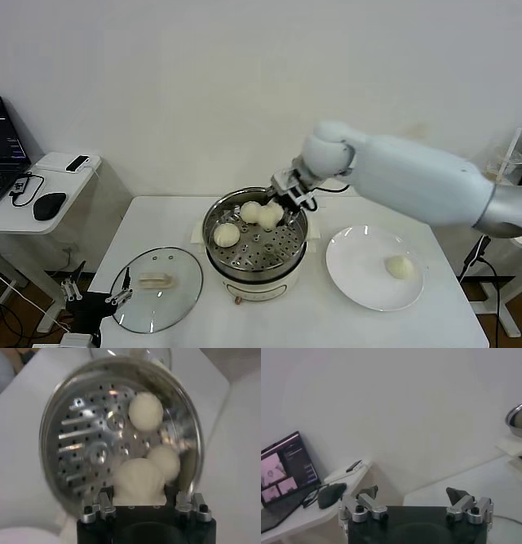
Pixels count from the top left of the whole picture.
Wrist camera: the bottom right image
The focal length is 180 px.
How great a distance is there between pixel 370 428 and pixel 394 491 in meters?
0.296

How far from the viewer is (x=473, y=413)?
0.615 meters

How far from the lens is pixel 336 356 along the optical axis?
26.01 inches

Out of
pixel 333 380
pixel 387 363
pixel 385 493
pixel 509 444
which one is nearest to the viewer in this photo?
pixel 509 444

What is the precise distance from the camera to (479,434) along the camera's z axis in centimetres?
63.2

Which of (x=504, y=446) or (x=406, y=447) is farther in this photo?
(x=406, y=447)

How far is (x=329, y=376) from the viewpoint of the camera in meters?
0.689

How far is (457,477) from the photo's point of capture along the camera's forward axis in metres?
0.665

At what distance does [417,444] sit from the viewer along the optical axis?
27.27 inches

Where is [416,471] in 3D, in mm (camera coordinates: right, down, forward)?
(106, 108, 730)

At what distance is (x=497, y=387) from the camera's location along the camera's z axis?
0.572 metres

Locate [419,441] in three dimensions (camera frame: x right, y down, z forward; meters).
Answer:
(0.113, -0.020, 0.687)

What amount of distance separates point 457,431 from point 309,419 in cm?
61.0

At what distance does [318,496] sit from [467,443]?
1.770 feet

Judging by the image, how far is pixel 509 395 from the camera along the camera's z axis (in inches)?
22.51

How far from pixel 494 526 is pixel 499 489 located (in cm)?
13.8

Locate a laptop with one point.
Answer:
(278, 468)

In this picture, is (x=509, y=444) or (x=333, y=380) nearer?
(x=509, y=444)
